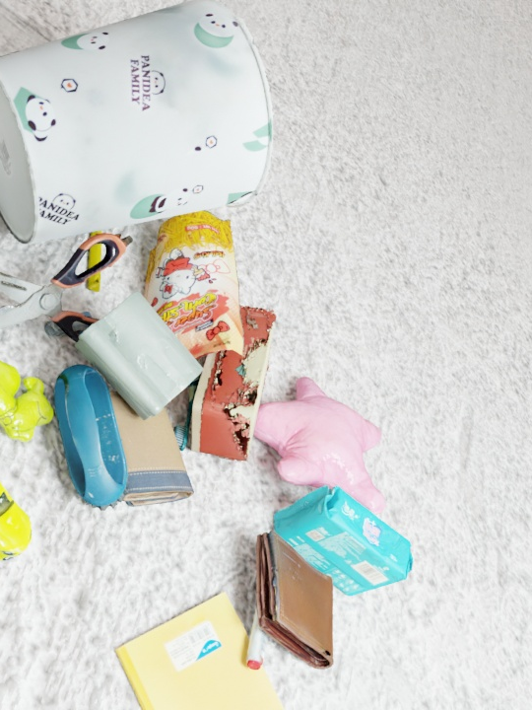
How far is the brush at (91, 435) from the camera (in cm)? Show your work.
Opposite edges: (73, 365), (107, 505)
Physical size across the line of sight ≈ 13.6 cm
Apparent size = √((107 - 73)² + (505 - 365)²) = 144 px
Focal length ≈ 900 px
Depth = focal length · physical size / apparent size = 900 · 13.6 / 144 = 85.0 cm
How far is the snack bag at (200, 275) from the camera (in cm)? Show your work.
Opposite edges: (184, 214), (200, 357)
Physical size across the line of sight ≈ 15.9 cm
Apparent size = √((200 - 184)² + (357 - 214)²) = 144 px
Depth = focal length · physical size / apparent size = 900 · 15.9 / 144 = 99.4 cm
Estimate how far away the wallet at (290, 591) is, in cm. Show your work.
Opposite edges: (259, 535), (330, 666)
Physical size across the line of sight ≈ 14.8 cm
Apparent size = √((330 - 259)² + (666 - 535)²) = 149 px
Depth = focal length · physical size / apparent size = 900 · 14.8 / 149 = 89.4 cm
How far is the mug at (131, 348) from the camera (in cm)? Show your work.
Opposite edges: (103, 316), (173, 399)
Physical size across the line of sight ≈ 10.5 cm
Apparent size = √((173 - 103)² + (399 - 316)²) = 109 px
Depth = focal length · physical size / apparent size = 900 · 10.5 / 109 = 86.7 cm
